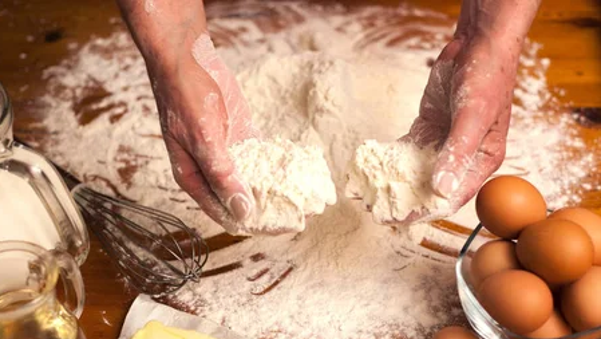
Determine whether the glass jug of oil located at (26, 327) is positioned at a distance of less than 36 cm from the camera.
Nope.
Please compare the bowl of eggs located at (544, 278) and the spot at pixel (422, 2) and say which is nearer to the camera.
The bowl of eggs located at (544, 278).
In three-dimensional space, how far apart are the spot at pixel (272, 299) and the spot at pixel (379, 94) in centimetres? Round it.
22 cm.
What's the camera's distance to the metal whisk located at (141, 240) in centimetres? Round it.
90 cm.
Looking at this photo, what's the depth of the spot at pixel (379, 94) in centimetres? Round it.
98 cm.
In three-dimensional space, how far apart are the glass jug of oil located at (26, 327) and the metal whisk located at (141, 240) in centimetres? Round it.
16 cm.
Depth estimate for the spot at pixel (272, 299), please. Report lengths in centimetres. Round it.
87 cm.
